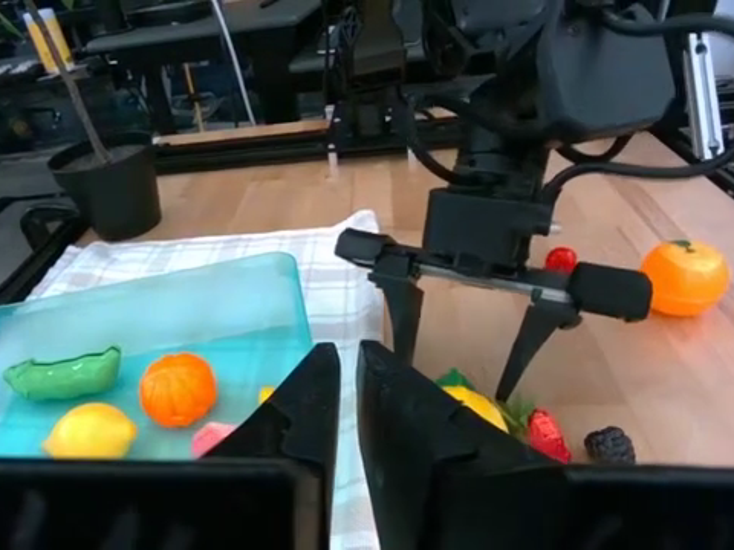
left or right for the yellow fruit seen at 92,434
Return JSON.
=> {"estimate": "left"}
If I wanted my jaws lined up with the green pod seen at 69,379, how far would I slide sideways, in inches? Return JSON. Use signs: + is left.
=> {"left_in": 7.2}
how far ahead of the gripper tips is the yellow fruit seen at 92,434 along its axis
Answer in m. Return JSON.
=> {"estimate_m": 0.153}
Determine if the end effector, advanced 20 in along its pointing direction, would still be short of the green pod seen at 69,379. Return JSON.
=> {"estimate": false}
